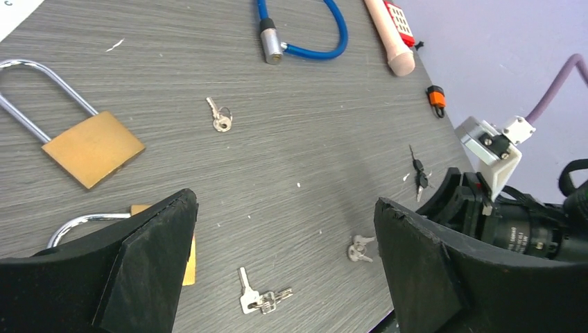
To get to the padlock at 96,146 in this view, which way must the small silver key at 223,121 slide, left or right?
=> left
Does moving the gripper forward 0.037 m result in the fingertips stopping short of the padlock at 96,146? True or false?
=> true
